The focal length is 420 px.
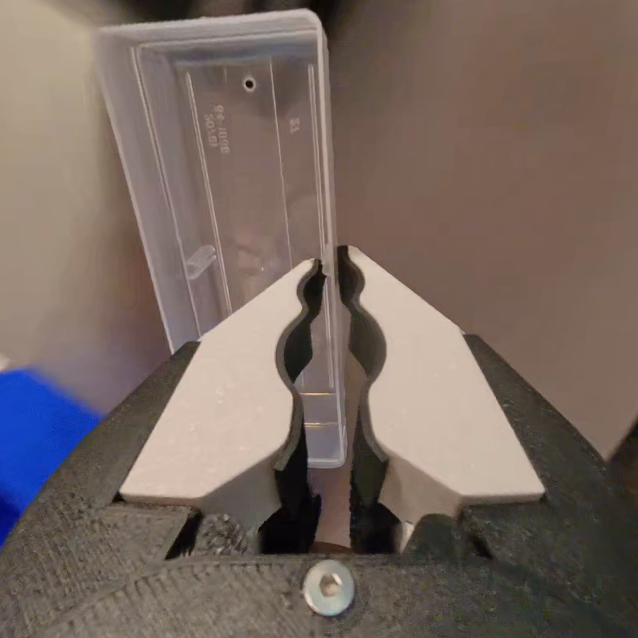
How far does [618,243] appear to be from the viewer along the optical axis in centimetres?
24.2

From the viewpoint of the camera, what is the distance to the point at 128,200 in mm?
320

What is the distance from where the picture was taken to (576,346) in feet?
0.845

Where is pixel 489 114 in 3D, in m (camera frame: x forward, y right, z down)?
(0.247, 0.104, -0.124)

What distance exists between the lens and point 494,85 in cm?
24.4

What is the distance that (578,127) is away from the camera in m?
0.236

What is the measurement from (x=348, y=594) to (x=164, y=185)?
0.140 m

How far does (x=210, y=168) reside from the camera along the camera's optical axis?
0.153 metres

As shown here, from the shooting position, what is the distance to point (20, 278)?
1.172 ft

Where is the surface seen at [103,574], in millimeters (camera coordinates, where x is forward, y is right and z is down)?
(57, -28, 33)

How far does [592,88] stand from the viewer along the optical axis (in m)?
0.231

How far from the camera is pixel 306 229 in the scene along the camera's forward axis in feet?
0.523

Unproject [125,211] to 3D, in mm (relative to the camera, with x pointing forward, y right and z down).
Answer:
(322, -147, -83)
